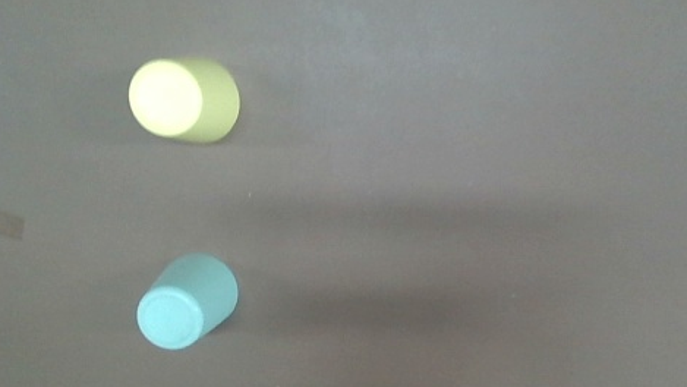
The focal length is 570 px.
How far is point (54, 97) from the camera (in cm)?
51.3
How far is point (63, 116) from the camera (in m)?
0.517
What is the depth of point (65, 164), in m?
0.527
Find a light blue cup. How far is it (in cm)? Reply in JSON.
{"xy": [195, 295], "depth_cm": 48.2}
